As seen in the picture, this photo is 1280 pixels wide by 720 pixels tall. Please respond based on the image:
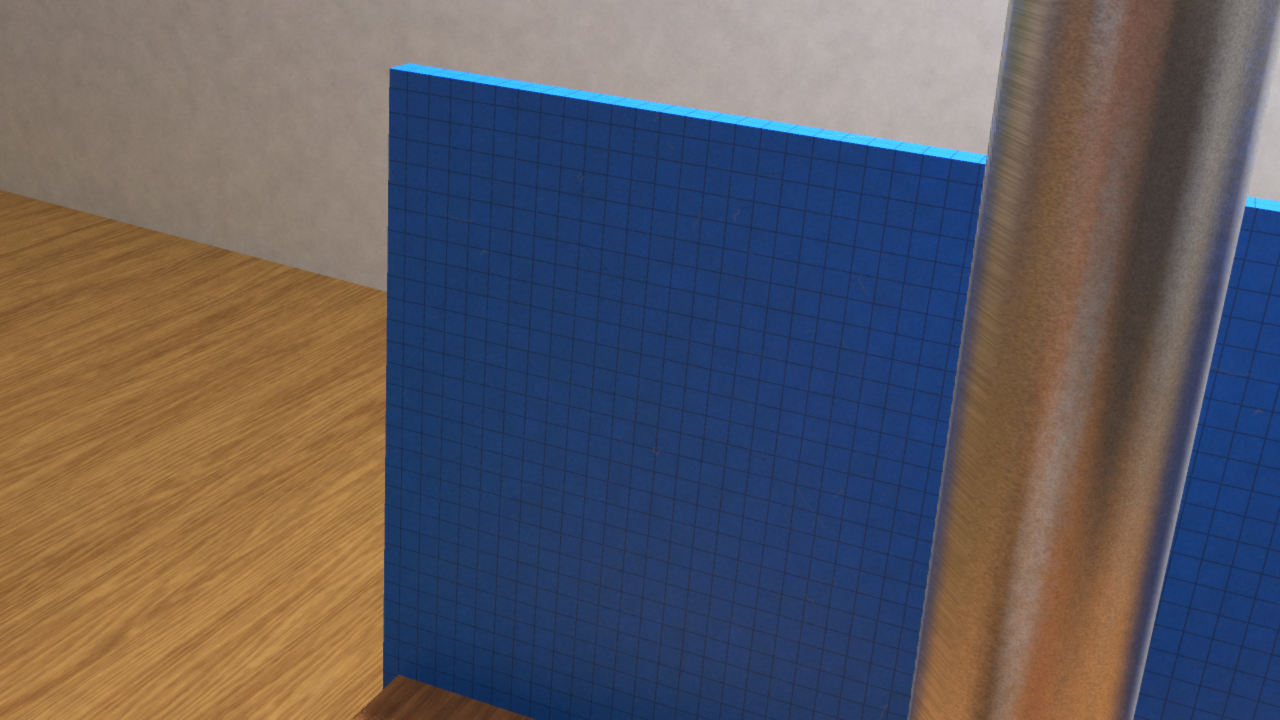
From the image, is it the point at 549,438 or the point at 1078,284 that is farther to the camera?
the point at 549,438

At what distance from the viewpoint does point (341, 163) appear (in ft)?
12.425

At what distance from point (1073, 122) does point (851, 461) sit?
35.0 centimetres

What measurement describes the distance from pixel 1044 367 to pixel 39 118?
4.402 m

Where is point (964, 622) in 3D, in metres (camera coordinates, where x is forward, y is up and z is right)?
(0.455, -0.085, 0.105)

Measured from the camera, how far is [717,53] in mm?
3186

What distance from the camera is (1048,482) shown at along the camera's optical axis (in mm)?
421

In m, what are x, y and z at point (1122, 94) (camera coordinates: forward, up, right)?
(0.375, 0.071, 0.129)

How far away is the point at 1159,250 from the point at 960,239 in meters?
0.268

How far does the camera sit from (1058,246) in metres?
0.396

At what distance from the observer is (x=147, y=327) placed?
11.374 ft

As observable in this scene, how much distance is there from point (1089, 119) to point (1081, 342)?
2.54 inches

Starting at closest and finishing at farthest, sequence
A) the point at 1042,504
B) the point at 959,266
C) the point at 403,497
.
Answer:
the point at 1042,504, the point at 959,266, the point at 403,497

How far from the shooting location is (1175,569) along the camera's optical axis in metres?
0.665

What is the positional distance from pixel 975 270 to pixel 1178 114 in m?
0.079

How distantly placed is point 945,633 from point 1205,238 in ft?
0.509

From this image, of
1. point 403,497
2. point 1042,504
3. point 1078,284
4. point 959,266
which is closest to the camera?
point 1078,284

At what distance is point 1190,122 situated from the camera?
37.5cm

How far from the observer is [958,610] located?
1.495ft

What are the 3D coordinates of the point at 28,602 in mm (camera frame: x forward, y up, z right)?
(2301, -398, -1004)

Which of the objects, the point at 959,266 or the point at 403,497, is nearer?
the point at 959,266

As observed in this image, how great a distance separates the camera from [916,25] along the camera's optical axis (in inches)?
116.43

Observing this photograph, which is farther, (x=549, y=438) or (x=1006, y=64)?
(x=549, y=438)
